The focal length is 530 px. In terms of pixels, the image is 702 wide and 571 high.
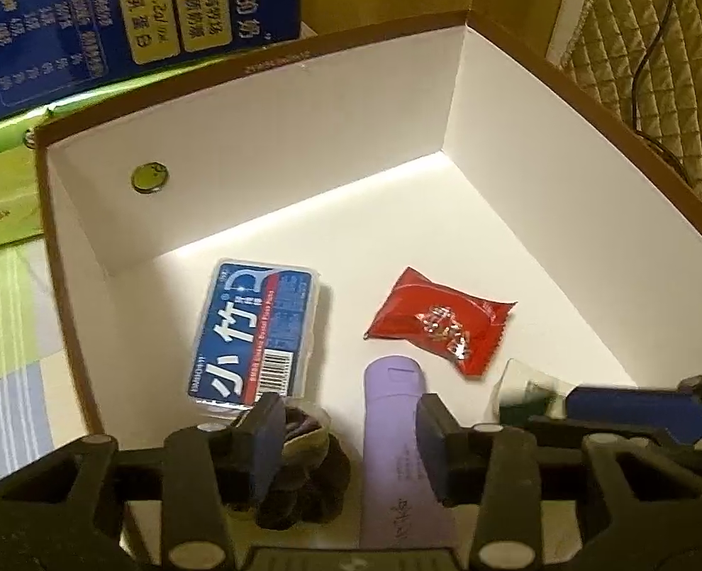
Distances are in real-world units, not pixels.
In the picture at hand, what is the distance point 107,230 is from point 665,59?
0.64 m

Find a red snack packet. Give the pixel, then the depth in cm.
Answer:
(441, 321), 26.2 cm

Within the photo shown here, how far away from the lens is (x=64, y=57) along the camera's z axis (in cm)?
22.9

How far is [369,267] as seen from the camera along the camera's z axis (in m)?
0.31

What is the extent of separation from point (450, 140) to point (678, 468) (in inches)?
12.03

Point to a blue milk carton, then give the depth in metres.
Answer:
(79, 15), 0.214 metres

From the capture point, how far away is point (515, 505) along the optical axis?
7.2 cm

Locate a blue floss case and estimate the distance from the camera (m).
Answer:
(257,336), 0.247 m

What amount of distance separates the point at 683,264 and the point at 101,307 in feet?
0.91

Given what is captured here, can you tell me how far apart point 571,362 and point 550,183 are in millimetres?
102

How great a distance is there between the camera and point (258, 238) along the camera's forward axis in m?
0.32

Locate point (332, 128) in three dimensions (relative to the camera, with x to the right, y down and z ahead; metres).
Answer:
(-0.011, -0.091, 0.298)

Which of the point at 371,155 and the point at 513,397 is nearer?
the point at 513,397

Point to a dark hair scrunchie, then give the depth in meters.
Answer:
(303,463), 0.197 meters

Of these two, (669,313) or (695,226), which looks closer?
(695,226)

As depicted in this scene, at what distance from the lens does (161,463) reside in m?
0.09

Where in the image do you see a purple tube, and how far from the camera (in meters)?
(399, 450), 0.218 meters

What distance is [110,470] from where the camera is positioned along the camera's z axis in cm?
8.7

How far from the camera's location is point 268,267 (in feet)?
0.89

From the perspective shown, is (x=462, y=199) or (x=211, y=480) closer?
(x=211, y=480)

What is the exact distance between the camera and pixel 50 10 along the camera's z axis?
20.4 centimetres

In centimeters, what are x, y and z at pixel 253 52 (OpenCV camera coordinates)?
(-4.7, -11.2, 23.4)
